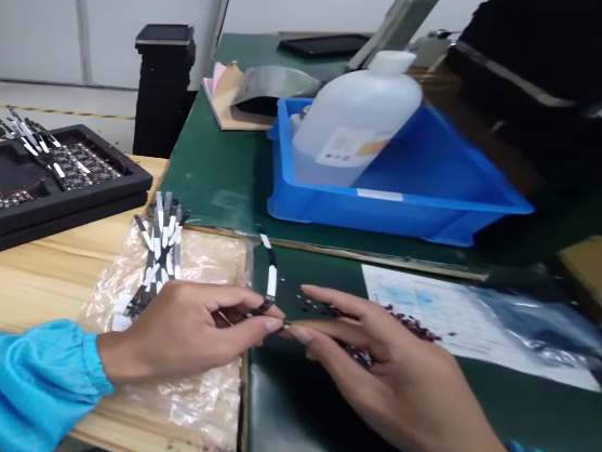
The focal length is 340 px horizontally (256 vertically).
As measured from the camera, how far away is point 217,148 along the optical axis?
60.5cm

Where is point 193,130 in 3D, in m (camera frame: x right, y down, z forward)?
(-0.158, -0.225, 0.630)

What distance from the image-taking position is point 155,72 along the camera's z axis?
962 millimetres

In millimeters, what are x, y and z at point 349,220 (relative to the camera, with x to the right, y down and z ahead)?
(52, -10, 513)

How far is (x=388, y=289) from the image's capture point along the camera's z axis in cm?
49.1

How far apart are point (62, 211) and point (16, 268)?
0.107m

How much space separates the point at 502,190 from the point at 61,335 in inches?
18.77

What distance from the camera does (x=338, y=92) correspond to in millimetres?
459

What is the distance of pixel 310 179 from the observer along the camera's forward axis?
21.19 inches

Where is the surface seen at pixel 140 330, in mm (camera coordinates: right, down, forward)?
(-110, 113, 271)

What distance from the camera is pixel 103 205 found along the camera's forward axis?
39.8cm

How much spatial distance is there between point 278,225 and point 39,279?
1.000 ft

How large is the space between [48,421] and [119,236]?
255 mm

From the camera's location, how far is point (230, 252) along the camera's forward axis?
0.438 metres

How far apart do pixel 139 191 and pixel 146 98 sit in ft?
2.661

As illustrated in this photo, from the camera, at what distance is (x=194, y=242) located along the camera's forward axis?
434mm

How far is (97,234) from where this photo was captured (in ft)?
1.308

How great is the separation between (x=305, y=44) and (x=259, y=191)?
2.652 feet
